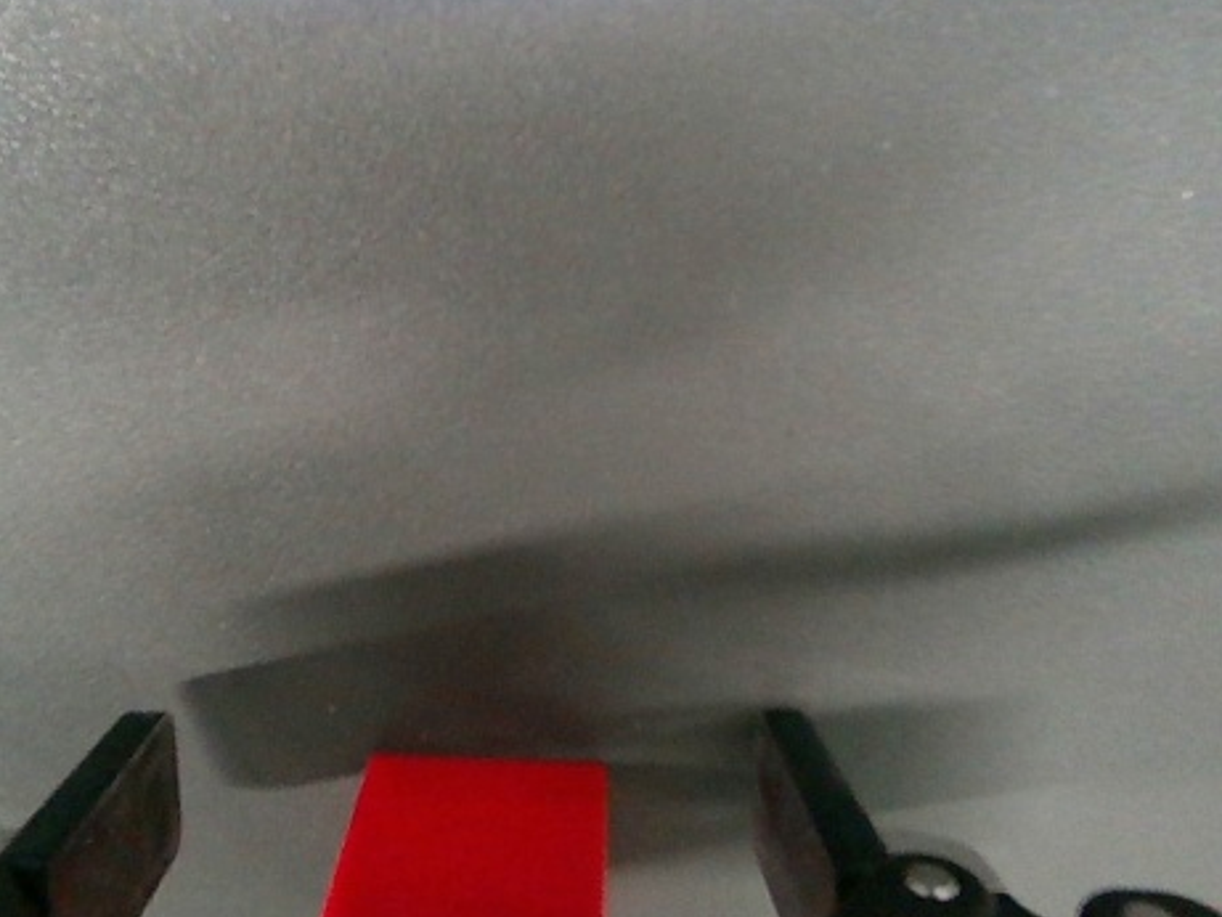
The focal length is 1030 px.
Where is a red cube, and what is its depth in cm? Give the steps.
Position in the image: (465, 902)
Edge pixels: (331, 888), (602, 896)
Apparent size = sqrt((602 - 331)^2 + (896 - 888)^2) = 271 px
Actual size: about 3.4 cm
Depth = focal length * actual size / apparent size = 1030 * 3.4 / 271 = 12.9 cm
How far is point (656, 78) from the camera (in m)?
0.108
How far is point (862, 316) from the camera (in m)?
0.117
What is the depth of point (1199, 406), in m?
0.117
